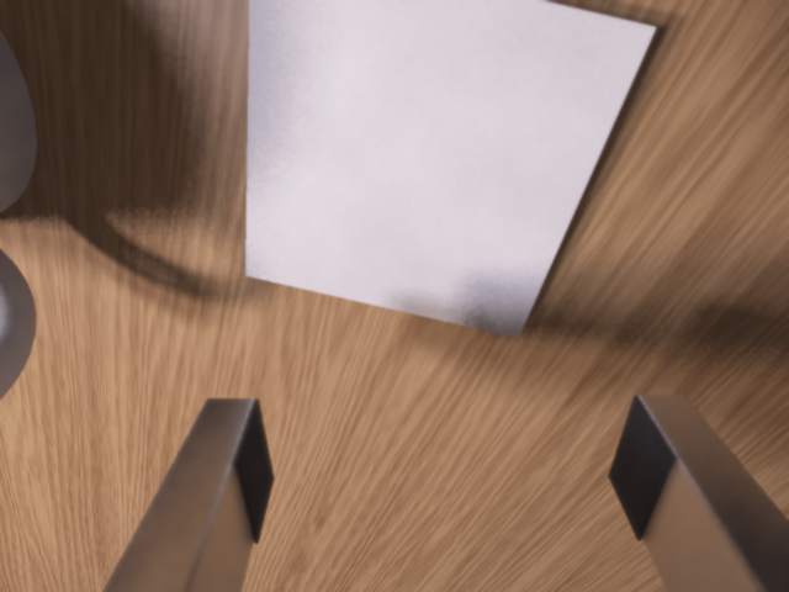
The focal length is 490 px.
**For alignment with point (x=37, y=357), what lateral step should the arm take? Measure in inches. Round it. Just the number. Use signs: + is right.**
-6

**For alignment with point (x=785, y=80), what lateral step should the arm take? Measure in inches. Round it. Just the number. Count right as positive.**
3

**For alignment with point (x=261, y=227), what lateral step should the arm take? Measure in inches. Round it. Just the number. Use signs: + is right.**
-2

**Where do I need to move, side to side and up and down, to be pointing at the tile? Measure in inches. Round it. Just the number. Positive means right and down.**
0, -2

**Approach-axis distance from fingertips to point (x=261, y=227), please. Measure in inches. Round it. Just the number.**
2

**How far must the jaws travel forward to reach the level of point (x=37, y=357)? Measure in inches. Round it. Just the number.**
3

